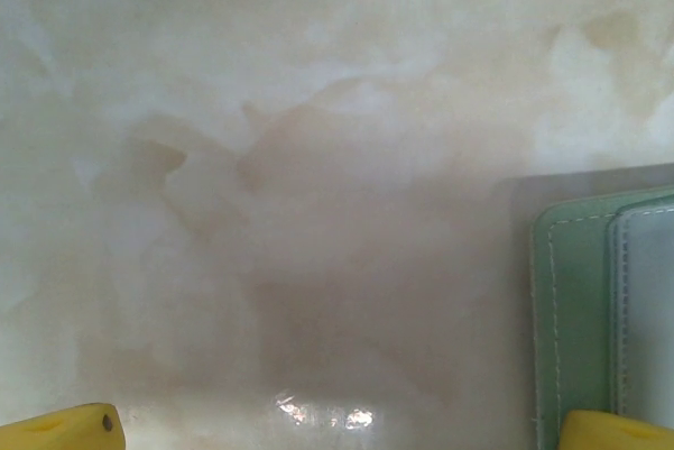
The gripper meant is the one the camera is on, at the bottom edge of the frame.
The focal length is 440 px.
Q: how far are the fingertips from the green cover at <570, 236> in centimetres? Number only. 6.2
